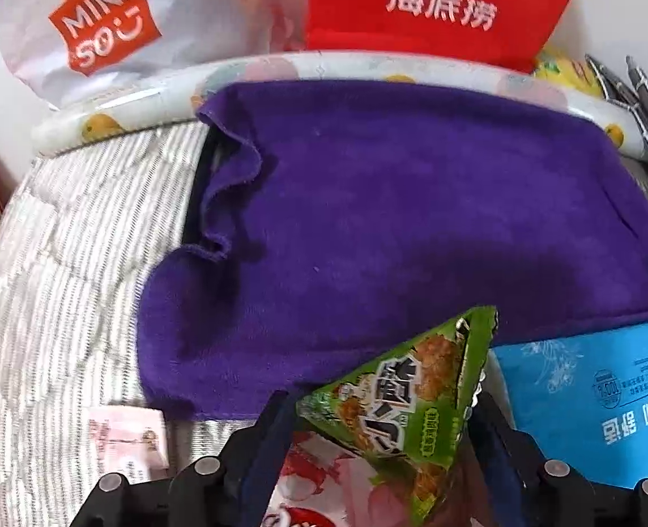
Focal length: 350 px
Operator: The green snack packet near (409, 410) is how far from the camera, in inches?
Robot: 3.5 inches
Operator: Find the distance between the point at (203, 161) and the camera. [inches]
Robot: 7.6 inches
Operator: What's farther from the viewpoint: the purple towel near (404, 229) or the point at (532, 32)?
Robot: the point at (532, 32)
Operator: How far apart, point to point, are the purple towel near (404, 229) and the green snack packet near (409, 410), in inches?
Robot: 5.2 inches
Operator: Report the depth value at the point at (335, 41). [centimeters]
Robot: 27.2 centimeters
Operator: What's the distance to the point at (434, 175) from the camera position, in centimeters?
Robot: 22.8 centimeters
